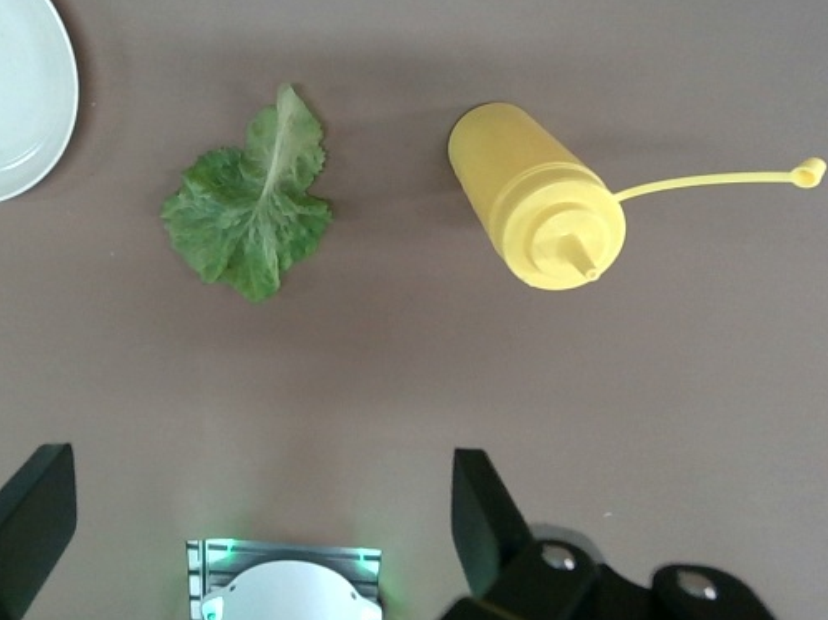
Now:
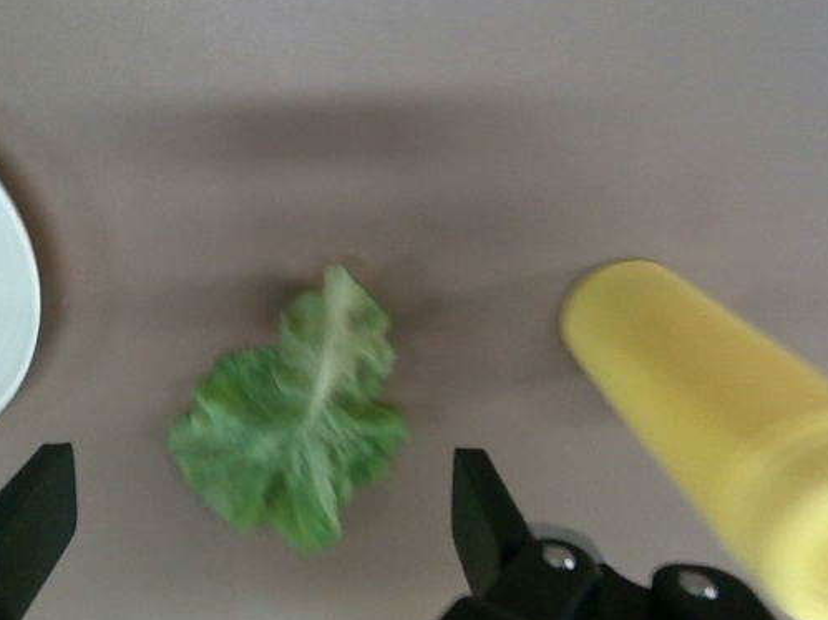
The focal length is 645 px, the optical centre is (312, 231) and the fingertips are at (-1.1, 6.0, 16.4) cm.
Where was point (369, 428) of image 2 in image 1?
[304, 211]
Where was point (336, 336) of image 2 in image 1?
[282, 136]
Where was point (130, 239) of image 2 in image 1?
[144, 61]
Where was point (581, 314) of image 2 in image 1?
[458, 135]
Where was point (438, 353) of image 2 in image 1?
[357, 162]
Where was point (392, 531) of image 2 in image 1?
[318, 297]
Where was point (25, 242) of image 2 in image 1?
[70, 56]
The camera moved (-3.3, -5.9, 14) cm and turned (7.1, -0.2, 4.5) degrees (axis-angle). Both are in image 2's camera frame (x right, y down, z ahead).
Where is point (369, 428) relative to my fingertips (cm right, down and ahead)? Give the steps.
Same point in image 1: (304, 211)
Lens distortion: small
Without the rotation = (304, 211) rotated by (-7.1, 0.2, -4.5) degrees = (308, 292)
Parallax in y = 292 - 428 = -136 px
Pixels from centre = 292 - 231 = 61 px
Depth = (focal length × move down - pixels from centre × move ahead) / parallax = (645 × (-5.9) - 61 × 14) / (-136) = (-3805.5 - 854) / (-136) = -4659.5 / (-136) = 34.3 cm
Right of the camera = (x - centre x) × depth / focal length = (369 - 312) × 34.3 / 645 = 3.0 cm
Down from the camera = (y - centre y) × depth / focal length = (428 - 231) × 34.3 / 645 = 10.5 cm
From the fingertips = (right, down, depth) - fingertips = (3.0, 10.5, 34.3) - (-1.1, 6.0, 16.4) = (4.1, 4.5, 17.9) cm
Is that point where the fingertips would close? no
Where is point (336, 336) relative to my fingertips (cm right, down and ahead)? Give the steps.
Same point in image 1: (282, 136)
Lens distortion: small
Without the rotation = (282, 136) rotated by (-7.1, 0.2, -4.5) degrees = (280, 219)
Parallax in y = 219 - 336 = -117 px
Pixels from centre = 219 - 231 = -12 px
Depth = (focal length × move down - pixels from centre × move ahead) / parallax = (645 × (-5.9) - (-12) × 14) / (-117) = (-3805.5 - (-168)) / (-117) = -3637.5 / (-117) = 31.1 cm
Right of the camera = (x - centre x) × depth / focal length = (336 - 312) × 31.1 / 645 = 1.2 cm
Down from the camera = (y - centre y) × depth / focal length = (336 - 231) × 31.1 / 645 = 5.1 cm
From the fingertips = (right, down, depth) - fingertips = (1.2, 5.1, 31.1) - (-1.1, 6.0, 16.4) = (2.3, -0.9, 14.7) cm
Is that point where the fingertips would close? no
